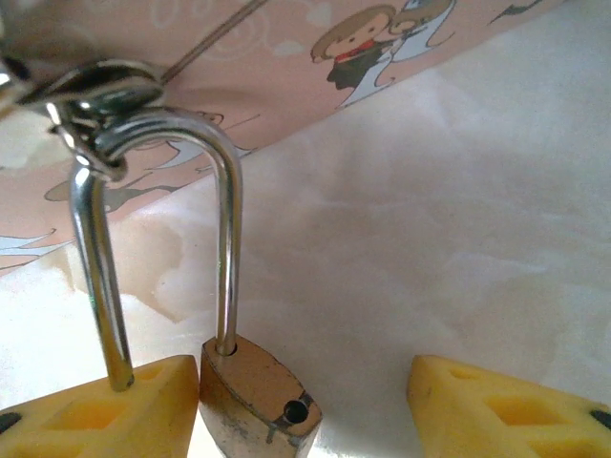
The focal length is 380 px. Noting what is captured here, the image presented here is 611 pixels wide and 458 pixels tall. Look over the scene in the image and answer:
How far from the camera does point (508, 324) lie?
89mm

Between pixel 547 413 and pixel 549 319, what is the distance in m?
0.028

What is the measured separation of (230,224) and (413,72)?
57mm

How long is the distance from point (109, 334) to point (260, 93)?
50 mm

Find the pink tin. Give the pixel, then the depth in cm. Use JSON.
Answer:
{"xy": [287, 67], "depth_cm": 6.4}

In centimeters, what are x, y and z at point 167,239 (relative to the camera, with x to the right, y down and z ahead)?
(-3.9, 0.2, 10.6)

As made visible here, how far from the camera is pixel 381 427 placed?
0.095 metres

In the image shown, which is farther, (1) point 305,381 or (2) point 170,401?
(1) point 305,381

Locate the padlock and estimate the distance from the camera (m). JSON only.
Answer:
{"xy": [259, 402], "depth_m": 0.077}

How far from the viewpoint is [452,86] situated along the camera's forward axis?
0.296ft

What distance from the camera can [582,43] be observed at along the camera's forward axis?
0.278 feet

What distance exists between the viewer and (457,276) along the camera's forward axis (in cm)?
9.1

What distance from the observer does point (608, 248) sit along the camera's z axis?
0.278ft

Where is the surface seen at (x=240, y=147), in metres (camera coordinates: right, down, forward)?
(-0.016, -0.021, 0.091)

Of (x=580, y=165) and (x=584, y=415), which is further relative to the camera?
(x=580, y=165)

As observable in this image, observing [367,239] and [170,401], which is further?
[367,239]

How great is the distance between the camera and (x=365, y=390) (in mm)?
96

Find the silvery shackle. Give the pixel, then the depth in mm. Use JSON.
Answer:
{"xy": [230, 239], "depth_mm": 72}

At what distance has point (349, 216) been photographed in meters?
0.096

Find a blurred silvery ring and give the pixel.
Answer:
(91, 86)
